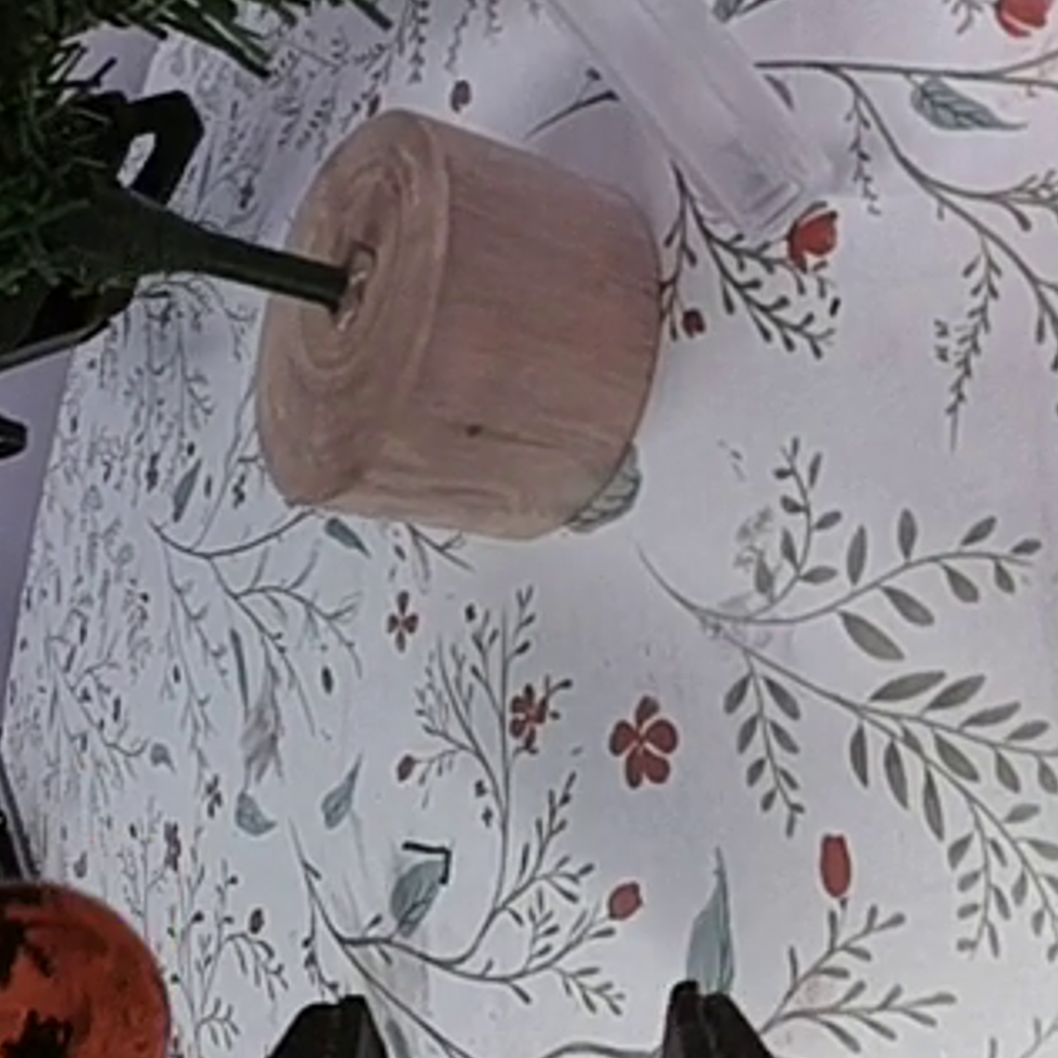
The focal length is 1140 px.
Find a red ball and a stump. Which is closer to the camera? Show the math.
Red ball: at (41, 1012), depth ~ 15.3 cm
Stump: at (473, 386), depth ~ 19.6 cm
Comparison: 15.3 < 19.6
Closer: red ball
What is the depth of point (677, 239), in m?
0.216
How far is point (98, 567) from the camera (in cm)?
53.0
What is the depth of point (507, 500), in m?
0.216
